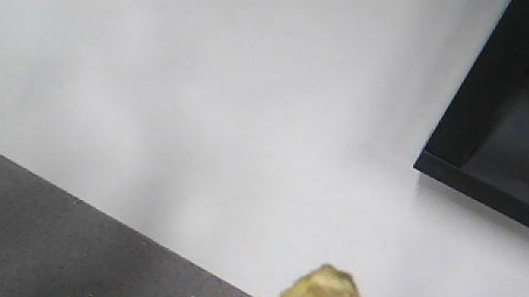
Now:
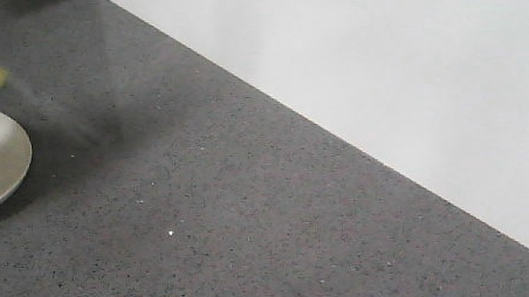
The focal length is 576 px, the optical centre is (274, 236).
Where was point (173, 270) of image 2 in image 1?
out of view
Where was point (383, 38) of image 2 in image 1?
[144, 135]
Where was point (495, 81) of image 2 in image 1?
[243, 179]
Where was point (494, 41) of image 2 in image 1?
[237, 147]
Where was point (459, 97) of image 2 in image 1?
[215, 191]
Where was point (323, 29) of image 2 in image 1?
[88, 123]
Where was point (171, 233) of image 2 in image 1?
out of view
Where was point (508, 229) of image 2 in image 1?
out of view
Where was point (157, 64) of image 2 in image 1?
out of view
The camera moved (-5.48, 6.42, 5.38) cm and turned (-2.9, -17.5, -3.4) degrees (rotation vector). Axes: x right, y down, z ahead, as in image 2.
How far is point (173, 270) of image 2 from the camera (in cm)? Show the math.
Same point in image 1: out of view, so can't triangulate
Depth: about 59.3 cm
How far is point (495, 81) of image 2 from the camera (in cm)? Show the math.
Same point in image 1: (243, 179)
Lens distortion: small
With the camera's turn undone = (243, 179) rotated by (2.9, 17.5, 3.4) degrees = (427, 150)
Shift in y = 150 - 81 = 69 px
Pixels from centre = 150 - 236 = -86 px
Depth = (focal length * move down - pixels from centre * move ahead) / shift = (576 * 6.42 - (-86) * 5.38) / 69 = (3697.92 - (-462.68)) / 69 = 4160.6 / 69 = 60.3 cm
